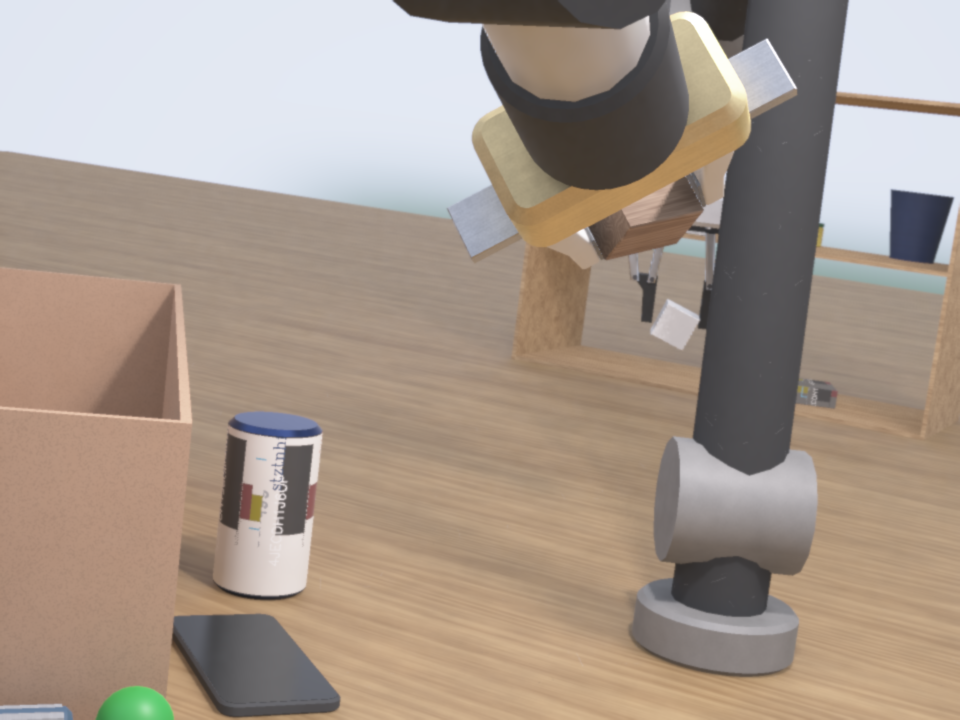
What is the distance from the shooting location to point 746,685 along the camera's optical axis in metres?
0.993

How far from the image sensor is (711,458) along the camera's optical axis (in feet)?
3.331

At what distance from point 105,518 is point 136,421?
54 mm

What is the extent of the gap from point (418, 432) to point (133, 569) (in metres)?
0.901

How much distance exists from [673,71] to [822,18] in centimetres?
57.9

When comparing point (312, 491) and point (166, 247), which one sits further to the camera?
point (166, 247)

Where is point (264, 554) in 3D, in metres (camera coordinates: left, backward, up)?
(0.149, -1.035, -0.134)

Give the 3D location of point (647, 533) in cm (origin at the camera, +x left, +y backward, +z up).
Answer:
(-15.2, -136.1, -15.7)

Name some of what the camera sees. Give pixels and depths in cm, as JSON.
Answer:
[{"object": "can", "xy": [267, 505], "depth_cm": 103.0}]

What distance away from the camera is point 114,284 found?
1.346 meters

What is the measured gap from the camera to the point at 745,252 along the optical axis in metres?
1.006

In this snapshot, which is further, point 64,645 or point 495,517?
point 495,517

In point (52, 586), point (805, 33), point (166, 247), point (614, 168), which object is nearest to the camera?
point (614, 168)

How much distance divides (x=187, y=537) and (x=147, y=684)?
37.4cm

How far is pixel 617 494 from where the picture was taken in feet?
4.924

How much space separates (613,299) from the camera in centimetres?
347.0

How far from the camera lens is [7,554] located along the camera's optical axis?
0.777m

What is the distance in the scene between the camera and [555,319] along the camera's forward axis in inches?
96.18
